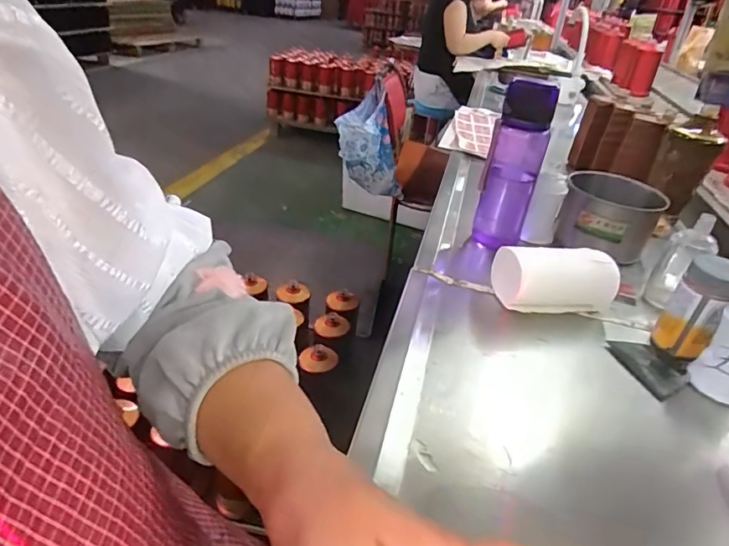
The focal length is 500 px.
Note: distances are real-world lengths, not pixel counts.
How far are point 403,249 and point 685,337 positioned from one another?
1.532 metres

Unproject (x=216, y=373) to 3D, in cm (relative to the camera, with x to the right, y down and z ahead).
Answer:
(-8.2, 5.6, 27.8)

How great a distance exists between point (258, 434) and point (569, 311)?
479 millimetres

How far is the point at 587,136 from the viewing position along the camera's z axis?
3.490 ft

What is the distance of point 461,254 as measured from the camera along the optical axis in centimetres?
75.6

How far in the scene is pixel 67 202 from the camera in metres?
0.231

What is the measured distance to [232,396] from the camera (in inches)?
10.33

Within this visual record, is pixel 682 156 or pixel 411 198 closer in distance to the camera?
pixel 682 156

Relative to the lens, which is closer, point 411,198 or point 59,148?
point 59,148

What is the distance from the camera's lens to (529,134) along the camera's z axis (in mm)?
642

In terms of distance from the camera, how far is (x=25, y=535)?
0.166 metres

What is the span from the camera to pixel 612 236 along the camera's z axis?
0.714 metres

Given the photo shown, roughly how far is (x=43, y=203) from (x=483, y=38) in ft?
8.417

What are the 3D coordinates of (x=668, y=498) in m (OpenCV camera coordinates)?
(0.336, 0.250, 0.553)

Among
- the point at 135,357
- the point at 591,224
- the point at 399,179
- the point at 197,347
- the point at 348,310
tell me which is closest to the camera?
the point at 197,347

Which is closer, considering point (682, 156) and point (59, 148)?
point (59, 148)

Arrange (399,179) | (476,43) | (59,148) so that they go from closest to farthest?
(59,148)
(399,179)
(476,43)

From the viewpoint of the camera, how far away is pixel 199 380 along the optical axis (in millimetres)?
278

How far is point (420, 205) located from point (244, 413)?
4.590 ft

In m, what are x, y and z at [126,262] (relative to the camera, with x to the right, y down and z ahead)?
(-0.124, -0.005, 0.261)

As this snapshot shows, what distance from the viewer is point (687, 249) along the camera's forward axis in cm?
61.6

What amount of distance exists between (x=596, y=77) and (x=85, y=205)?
7.950 feet

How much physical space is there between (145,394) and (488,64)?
2288 mm
